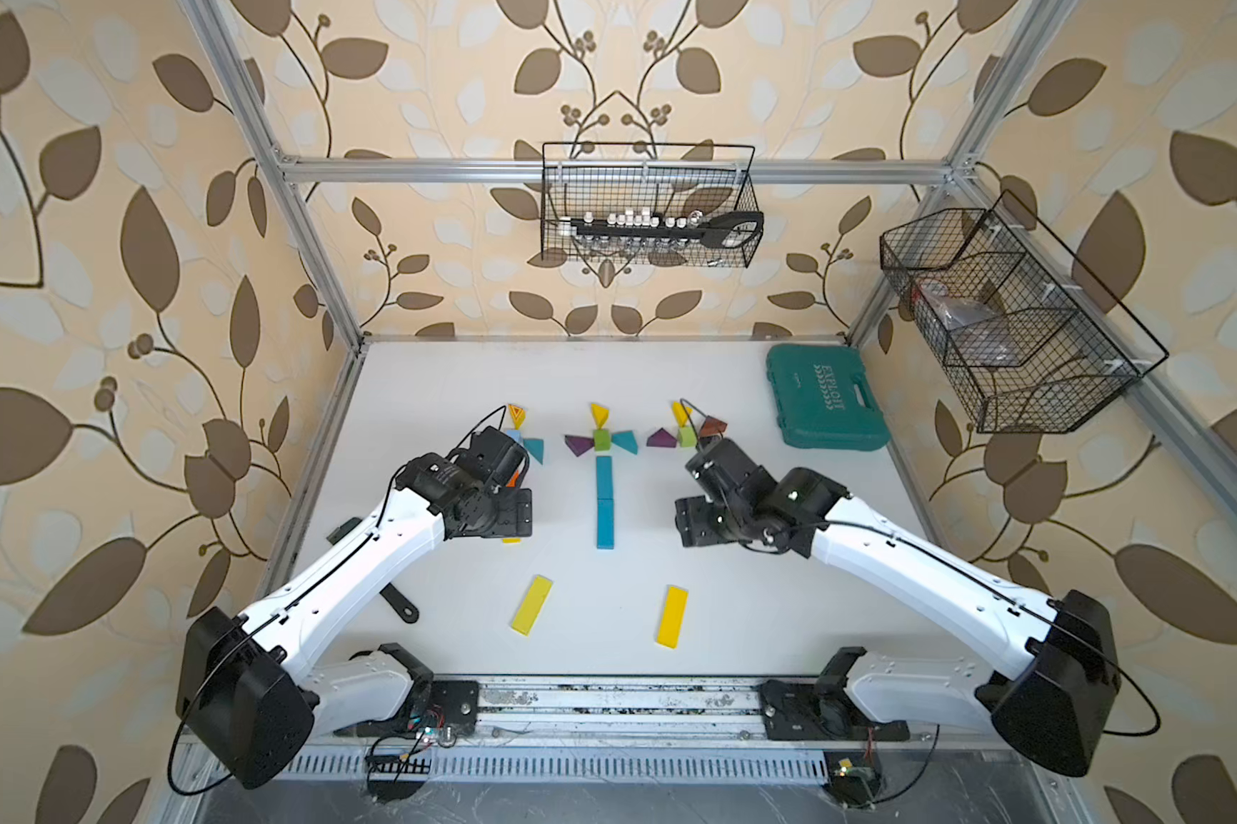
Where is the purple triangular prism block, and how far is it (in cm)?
(578, 445), 103.4 cm
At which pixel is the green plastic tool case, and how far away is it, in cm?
(823, 398), 105.7 cm
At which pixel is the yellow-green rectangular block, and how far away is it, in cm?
(534, 601), 85.8 cm
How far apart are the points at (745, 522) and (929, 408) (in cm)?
67.0
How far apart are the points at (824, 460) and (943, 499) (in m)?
0.216
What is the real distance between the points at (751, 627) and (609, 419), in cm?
45.7
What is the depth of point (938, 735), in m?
0.715
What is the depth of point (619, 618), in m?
0.845
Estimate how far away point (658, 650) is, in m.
0.816
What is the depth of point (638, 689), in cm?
78.2
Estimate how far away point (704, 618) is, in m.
0.839
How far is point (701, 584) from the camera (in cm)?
87.5
